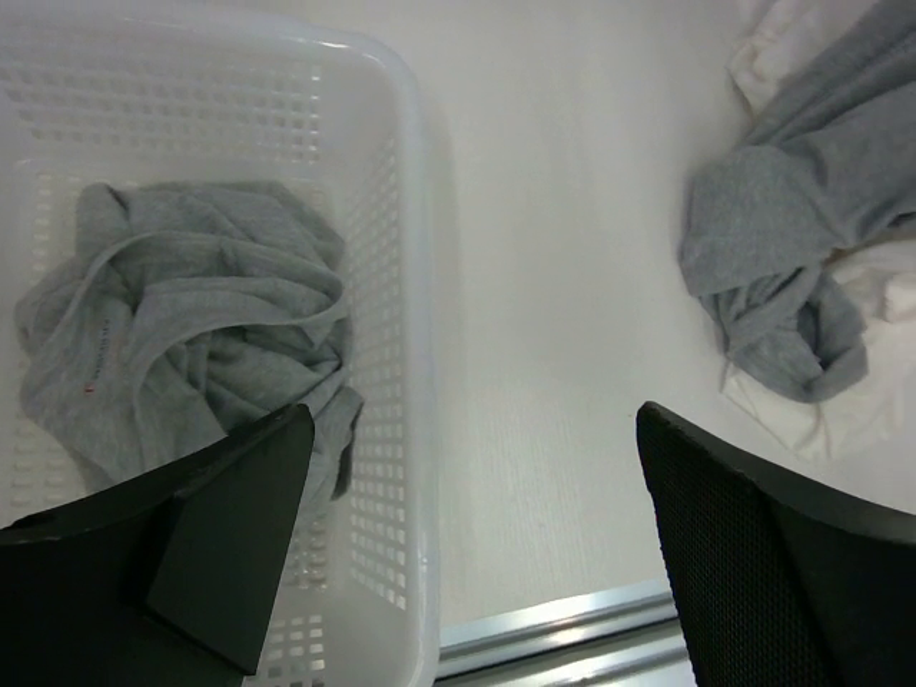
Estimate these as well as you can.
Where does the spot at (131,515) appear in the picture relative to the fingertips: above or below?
In the picture, the spot at (131,515) is below the fingertips.

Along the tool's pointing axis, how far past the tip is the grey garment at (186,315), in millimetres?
Ignoring sideways offset, the grey garment at (186,315) is ahead of the fingertips along the gripper's axis by 96 millimetres.

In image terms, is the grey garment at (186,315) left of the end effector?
Yes.

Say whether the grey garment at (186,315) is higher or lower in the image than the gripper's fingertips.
The grey garment at (186,315) is higher in the image.

